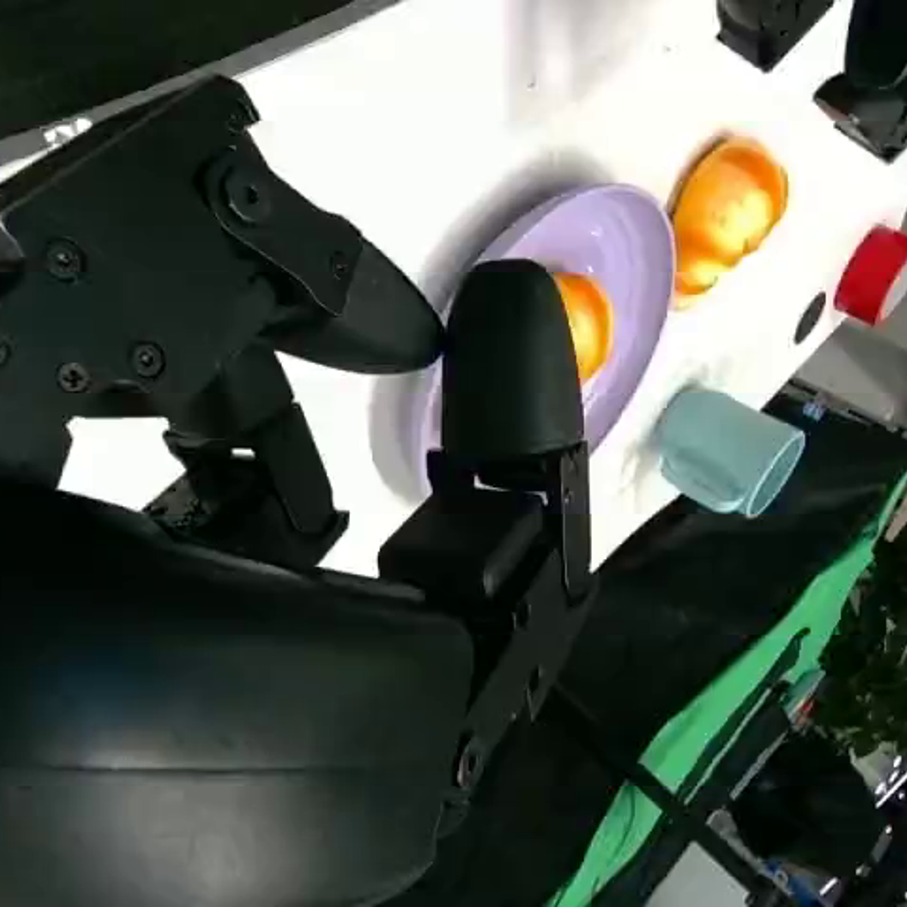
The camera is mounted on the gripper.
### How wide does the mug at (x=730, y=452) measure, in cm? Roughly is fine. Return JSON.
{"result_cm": 11}

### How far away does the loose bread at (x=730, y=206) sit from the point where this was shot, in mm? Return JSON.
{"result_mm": 415}

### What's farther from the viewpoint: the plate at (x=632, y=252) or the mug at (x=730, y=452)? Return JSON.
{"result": "mug"}

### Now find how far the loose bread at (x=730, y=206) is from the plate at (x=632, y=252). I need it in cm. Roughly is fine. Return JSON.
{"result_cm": 7}

